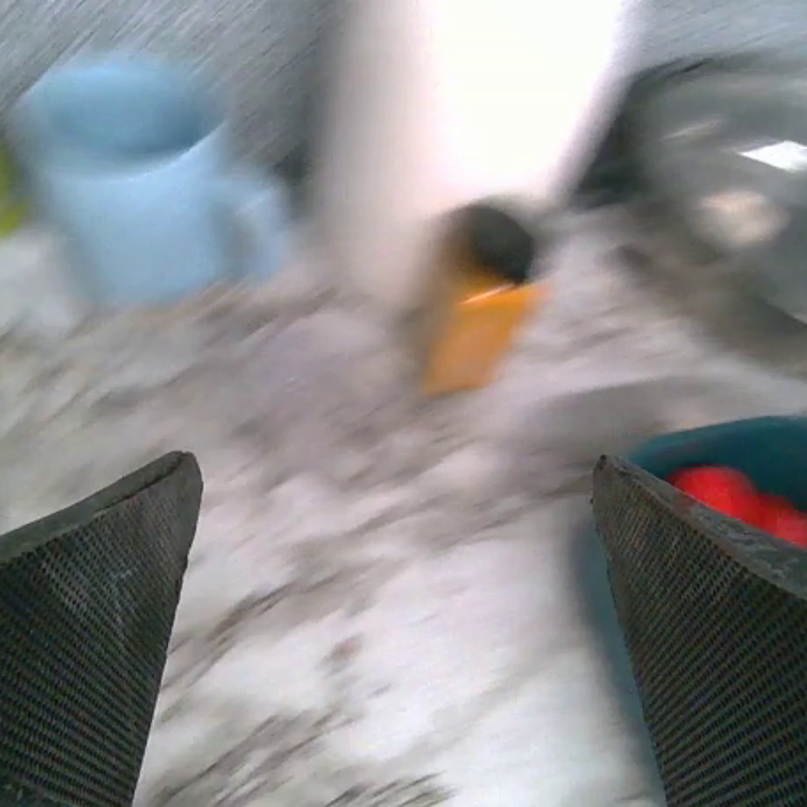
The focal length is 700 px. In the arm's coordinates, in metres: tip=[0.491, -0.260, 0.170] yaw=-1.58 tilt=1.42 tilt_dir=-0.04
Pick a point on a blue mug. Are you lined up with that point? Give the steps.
Blue mug: pixel (137, 179)
Spot straight below the gripper: (292, 633)
Offset right in the picture ≈ -0.090 m
Offset up in the picture ≈ 0.171 m
Picture right, in the arm's axes = (cos(yaw), sin(yaw)) = (cos(-1.58), sin(-1.58)) = (-0.009, -1.000)
Picture up, in the arm's axes = (-sin(yaw), cos(yaw)) = (1.000, -0.009)
Move = offset right * picture right + offset up * picture up = -0.090 * (-0.009, -1.000) + 0.171 * (1.000, -0.009) = (0.172, 0.088) m
Goal = tip + move = (0.491, -0.260) + (0.172, 0.088) = (0.663, -0.172) m
Length of the move = sqrt(0.172^2 + 0.088^2) = 0.193 m
Lined up (within 0.02 m)? 0.193 >= 0.02, so no
